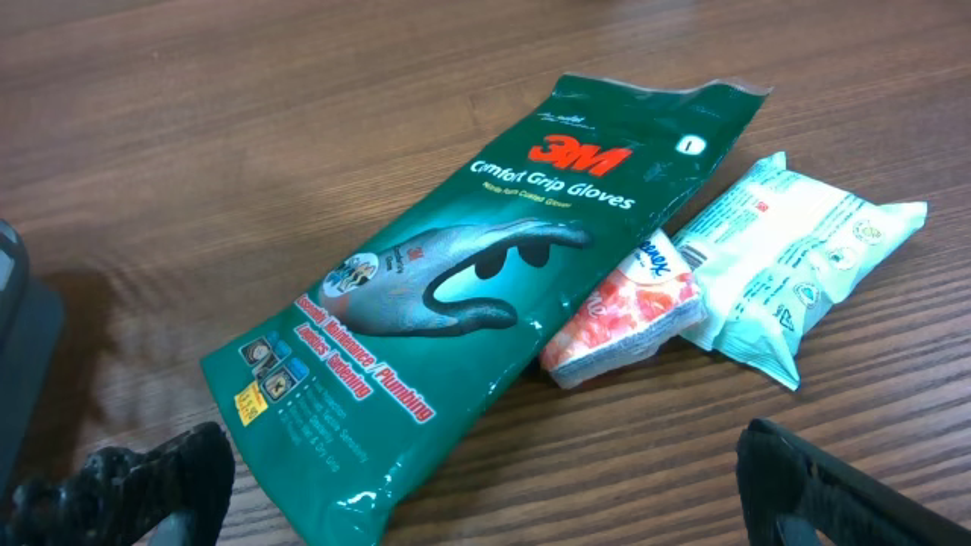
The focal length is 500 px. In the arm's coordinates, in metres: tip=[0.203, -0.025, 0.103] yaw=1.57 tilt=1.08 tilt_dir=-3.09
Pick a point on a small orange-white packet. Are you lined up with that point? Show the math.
Small orange-white packet: at (630, 310)
Where the gripper would land if it went straight down: (516, 536)
Error right in the picture ~ 0.050 m
Error up in the picture ~ 0.078 m
Picture right, in the arm's axes = (cos(yaw), sin(yaw)) = (cos(1.57), sin(1.57)) = (0.001, 1.000)
Picture up, in the arm's axes = (-sin(yaw), cos(yaw)) = (-1.000, 0.001)
Move = error right * picture right + error up * picture up = 0.050 * (0.001, 1.000) + 0.078 * (-1.000, 0.001) = (-0.078, 0.050) m
New position = tip + move = (0.203, -0.025) + (-0.078, 0.050) = (0.125, 0.025) m
Distance to move = sqrt((-0.078)**2 + 0.050**2) = 0.093 m
Lined up (within 0.02 m)? 0.093 >= 0.02, so no
